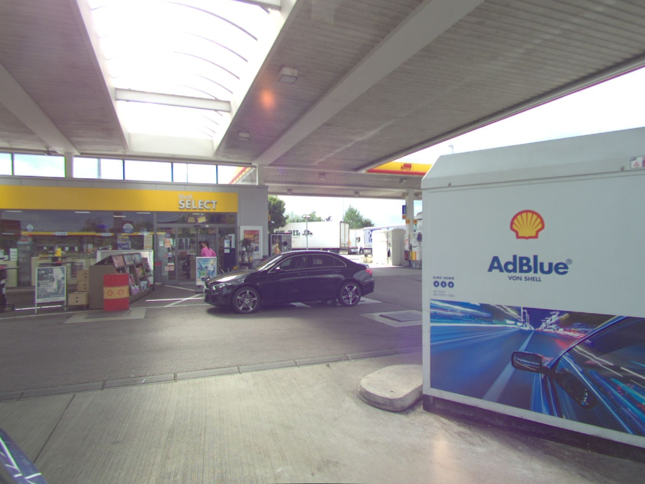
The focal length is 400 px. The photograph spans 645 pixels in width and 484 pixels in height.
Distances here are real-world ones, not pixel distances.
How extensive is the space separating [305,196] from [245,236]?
12.4m

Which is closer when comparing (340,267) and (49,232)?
(340,267)

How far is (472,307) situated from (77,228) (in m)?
23.1

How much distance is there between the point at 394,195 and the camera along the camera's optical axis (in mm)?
29609

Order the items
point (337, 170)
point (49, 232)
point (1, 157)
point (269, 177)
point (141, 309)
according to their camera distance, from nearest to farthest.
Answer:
point (141, 309) < point (1, 157) < point (337, 170) < point (269, 177) < point (49, 232)

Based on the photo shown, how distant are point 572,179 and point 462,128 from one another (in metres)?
0.92

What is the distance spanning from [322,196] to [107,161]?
52.7 feet

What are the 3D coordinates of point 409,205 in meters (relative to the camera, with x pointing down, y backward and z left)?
(-2.27, -26.04, -5.62)

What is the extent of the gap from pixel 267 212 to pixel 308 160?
9.13 ft

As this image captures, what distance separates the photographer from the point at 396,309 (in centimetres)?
988

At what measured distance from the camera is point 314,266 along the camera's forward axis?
33.0 feet

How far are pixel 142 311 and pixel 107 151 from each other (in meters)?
8.01

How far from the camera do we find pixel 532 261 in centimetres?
315

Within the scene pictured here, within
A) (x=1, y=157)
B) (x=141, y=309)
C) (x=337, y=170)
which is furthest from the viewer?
(x=337, y=170)

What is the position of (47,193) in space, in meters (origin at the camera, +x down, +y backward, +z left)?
(-1.70, -14.36, 9.85)

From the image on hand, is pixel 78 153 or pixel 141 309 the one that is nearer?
pixel 141 309

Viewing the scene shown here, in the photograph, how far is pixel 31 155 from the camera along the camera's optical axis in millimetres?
14555

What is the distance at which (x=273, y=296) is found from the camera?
9.74m

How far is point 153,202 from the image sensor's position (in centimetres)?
1564

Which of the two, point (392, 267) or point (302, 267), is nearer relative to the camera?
point (302, 267)

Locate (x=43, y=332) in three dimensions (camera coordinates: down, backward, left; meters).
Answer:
(1.64, -7.51, 5.23)

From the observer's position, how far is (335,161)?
1742 cm

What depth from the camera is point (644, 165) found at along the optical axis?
273 cm
